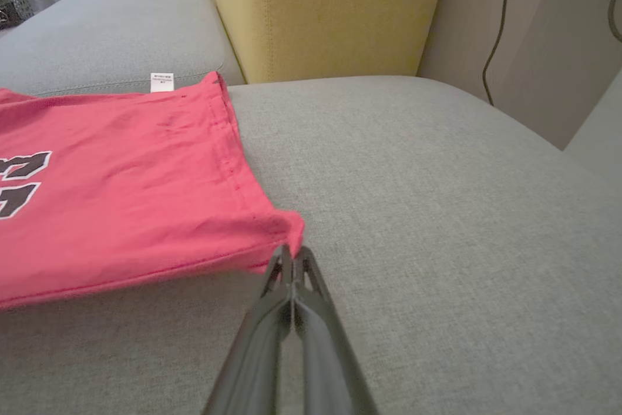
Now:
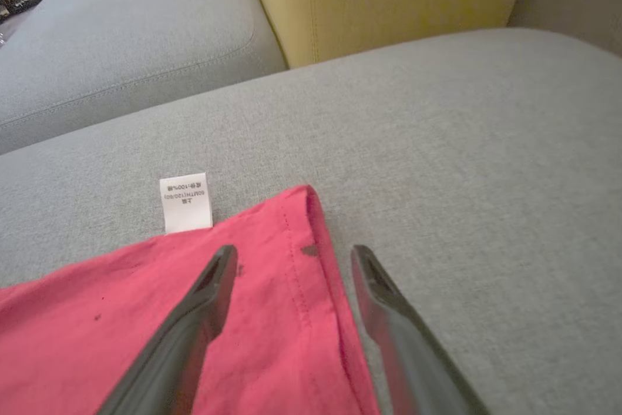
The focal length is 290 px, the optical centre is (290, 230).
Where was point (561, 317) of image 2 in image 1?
[398, 202]
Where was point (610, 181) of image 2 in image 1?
[444, 147]
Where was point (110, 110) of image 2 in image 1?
hidden
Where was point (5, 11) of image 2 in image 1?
out of view
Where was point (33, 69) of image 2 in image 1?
[23, 63]
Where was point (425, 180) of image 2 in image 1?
[329, 139]
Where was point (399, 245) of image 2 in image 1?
[307, 167]
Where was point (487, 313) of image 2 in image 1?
[355, 198]
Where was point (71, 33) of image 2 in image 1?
[63, 41]
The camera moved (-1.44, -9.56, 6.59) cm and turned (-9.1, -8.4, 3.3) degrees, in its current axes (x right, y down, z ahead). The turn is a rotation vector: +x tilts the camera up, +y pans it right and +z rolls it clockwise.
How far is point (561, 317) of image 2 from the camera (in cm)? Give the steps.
Same point in image 1: (398, 202)
Lens distortion: too large to triangulate
Depth ~ 12.3 cm
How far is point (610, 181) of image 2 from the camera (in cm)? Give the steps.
Same point in image 1: (444, 147)
Lens distortion: too large to triangulate
Depth ~ 15.8 cm
